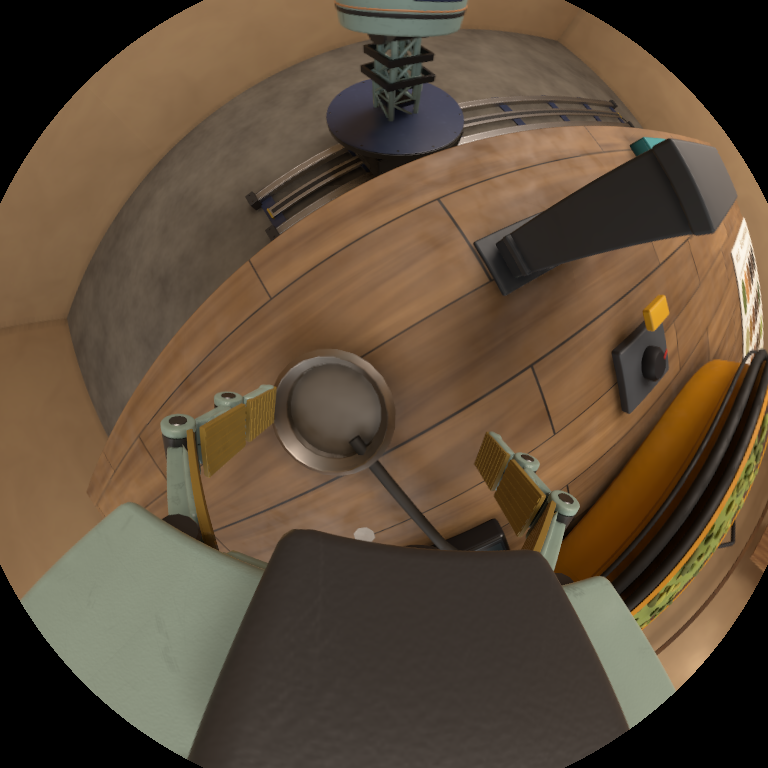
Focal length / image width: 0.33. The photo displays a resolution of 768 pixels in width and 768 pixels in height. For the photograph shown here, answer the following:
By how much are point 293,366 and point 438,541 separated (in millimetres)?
216

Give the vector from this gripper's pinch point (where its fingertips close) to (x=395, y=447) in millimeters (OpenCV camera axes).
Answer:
(15, 25, 38)

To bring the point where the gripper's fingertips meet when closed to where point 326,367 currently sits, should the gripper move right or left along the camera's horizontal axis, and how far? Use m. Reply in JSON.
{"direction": "left", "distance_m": 0.046}

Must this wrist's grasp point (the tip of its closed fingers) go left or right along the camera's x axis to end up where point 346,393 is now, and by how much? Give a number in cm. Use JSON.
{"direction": "left", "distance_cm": 2.9}

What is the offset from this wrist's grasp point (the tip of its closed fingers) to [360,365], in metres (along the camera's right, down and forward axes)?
(-0.014, -0.050, -0.008)

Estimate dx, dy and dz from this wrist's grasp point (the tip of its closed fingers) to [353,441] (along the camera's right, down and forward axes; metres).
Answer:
(-0.022, 0.014, 0.013)

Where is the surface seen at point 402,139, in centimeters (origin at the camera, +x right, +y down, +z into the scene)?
(6.0, -79.3, 55.8)

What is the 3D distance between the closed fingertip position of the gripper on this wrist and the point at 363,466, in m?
0.04

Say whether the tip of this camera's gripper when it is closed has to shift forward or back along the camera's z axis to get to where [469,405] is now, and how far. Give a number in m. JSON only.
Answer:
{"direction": "forward", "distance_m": 0.028}

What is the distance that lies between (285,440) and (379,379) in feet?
0.33

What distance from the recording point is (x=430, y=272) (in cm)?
20.3

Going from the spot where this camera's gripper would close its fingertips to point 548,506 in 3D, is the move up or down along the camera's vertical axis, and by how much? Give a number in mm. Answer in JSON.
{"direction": "down", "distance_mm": 29}

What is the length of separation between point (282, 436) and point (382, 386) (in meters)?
0.10

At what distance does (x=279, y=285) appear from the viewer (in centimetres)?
20.6

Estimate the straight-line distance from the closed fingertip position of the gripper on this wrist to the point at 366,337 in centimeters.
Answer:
7.8

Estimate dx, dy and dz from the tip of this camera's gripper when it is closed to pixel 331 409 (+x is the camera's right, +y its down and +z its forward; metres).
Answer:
(-0.043, -0.013, 0.022)

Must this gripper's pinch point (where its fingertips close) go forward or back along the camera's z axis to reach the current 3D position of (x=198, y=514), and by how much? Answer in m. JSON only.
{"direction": "back", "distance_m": 0.144}

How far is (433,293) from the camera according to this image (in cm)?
20.7

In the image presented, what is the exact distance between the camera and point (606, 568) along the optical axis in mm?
167

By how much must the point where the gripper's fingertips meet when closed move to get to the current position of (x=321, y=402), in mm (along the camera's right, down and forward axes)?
(-52, -19, 21)
